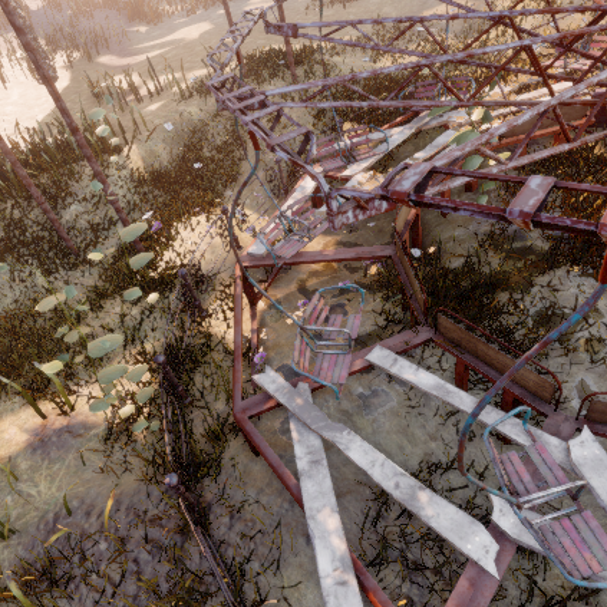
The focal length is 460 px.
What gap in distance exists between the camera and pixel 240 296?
23.6 ft

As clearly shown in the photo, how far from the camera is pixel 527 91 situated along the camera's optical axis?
1124cm

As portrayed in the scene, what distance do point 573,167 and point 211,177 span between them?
28.3 ft

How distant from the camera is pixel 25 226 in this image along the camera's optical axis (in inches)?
427

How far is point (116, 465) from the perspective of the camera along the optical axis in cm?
668

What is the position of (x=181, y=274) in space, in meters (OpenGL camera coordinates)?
(-2.13, 0.48, -7.89)

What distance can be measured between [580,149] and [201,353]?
25.8 feet

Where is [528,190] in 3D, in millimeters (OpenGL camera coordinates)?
(862, 430, -1839)

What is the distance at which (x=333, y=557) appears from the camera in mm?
4047

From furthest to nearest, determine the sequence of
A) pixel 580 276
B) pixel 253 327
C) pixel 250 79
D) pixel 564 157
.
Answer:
pixel 250 79 → pixel 564 157 → pixel 253 327 → pixel 580 276

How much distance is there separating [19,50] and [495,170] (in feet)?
90.2

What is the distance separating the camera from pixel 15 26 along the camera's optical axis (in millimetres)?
7091

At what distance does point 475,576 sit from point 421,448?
2182 mm

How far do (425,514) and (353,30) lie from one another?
17993mm

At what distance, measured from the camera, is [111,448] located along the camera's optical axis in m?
6.91

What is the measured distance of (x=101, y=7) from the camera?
27.1 m

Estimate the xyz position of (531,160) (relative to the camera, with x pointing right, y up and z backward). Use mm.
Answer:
(1667, 1042, -3522)

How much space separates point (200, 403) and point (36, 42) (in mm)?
19746

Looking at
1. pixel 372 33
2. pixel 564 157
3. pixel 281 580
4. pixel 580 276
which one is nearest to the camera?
pixel 281 580

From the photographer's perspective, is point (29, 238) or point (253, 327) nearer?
point (253, 327)

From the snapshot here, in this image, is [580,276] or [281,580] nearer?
[281,580]

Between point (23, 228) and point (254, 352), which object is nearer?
point (254, 352)

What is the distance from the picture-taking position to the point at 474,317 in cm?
694
